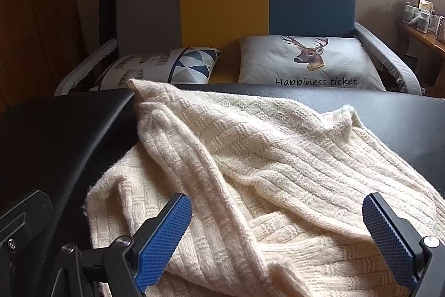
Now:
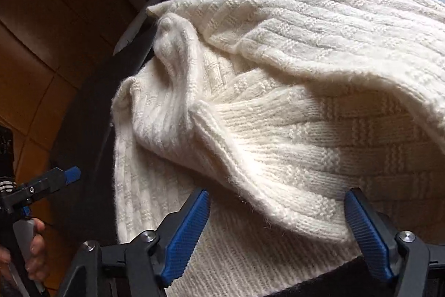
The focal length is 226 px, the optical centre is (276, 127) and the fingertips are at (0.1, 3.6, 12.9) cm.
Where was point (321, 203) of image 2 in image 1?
out of view
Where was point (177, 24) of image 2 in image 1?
[180, 130]
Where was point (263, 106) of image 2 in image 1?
[301, 251]
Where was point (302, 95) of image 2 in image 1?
[331, 244]
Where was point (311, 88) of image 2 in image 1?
[336, 239]
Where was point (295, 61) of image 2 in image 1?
[319, 215]
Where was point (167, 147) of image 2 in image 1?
[214, 280]
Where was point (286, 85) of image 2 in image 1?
[310, 232]
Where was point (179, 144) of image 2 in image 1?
[240, 282]
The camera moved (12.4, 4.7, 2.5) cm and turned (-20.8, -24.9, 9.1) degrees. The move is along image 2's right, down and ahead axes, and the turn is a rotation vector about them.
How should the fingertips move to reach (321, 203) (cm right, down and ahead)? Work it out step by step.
Same point in image 1: out of view, so can't triangulate
Depth by eye ≈ 11.5 cm
Right of the camera ≈ 2.5 cm
Down from the camera ≈ 4.1 cm
Offset = (right, down, depth) - fingertips = (2.5, 4.1, 11.5) - (0.1, 3.6, 12.9) = (2.4, 0.5, -1.4) cm
Between the fingers? maybe
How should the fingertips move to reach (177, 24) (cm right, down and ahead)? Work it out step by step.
Same point in image 1: (180, 130)
Lens distortion: too large to triangulate
Depth by eye ≈ 25.6 cm
Right of the camera ≈ -13.1 cm
Down from the camera ≈ -13.7 cm
Offset = (right, down, depth) - fingertips = (-13.1, -13.7, 25.6) - (0.1, 3.6, 12.9) = (-13.2, -17.3, 12.7) cm
Between the fingers? no
